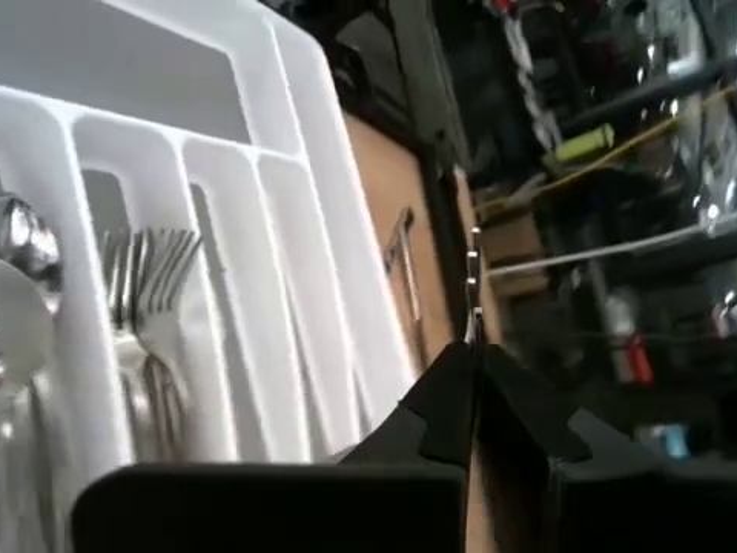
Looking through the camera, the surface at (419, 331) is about 56.0 cm away.
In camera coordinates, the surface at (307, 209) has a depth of 38.9 cm.
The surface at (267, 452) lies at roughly 33.3 cm from the camera.
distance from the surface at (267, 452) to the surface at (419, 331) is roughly 26.4 cm
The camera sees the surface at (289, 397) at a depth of 33.5 cm.
